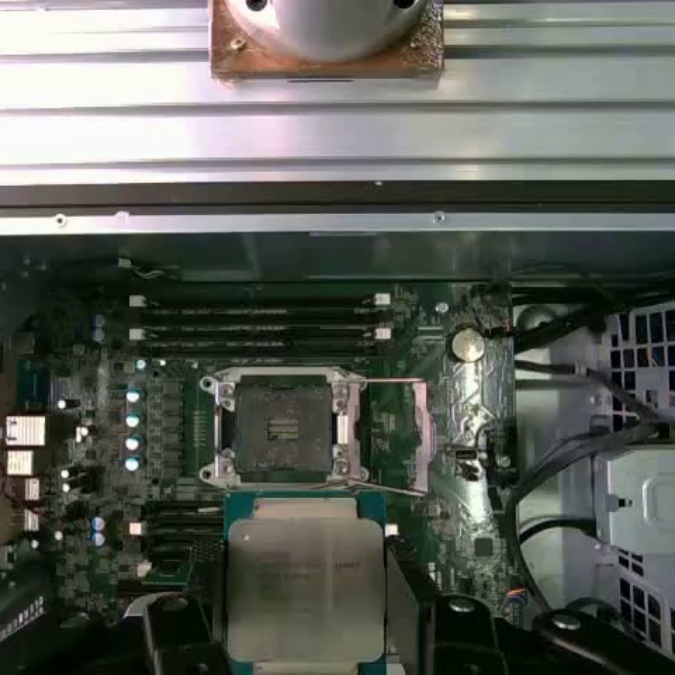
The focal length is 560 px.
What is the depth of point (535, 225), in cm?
20.0
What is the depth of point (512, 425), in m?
0.338
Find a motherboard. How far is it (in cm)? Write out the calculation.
Pixel: (183, 394)
Opposite edges: (41, 450), (512, 448)
Span in the image = sqrt((512 - 41)**2 + (450 - 448)**2) = 471 px
Real span ~ 28.5 cm
Distance = focal length * real span / span in the image = 560 * 28.5 / 471 = 33.9 cm
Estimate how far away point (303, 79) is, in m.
0.376
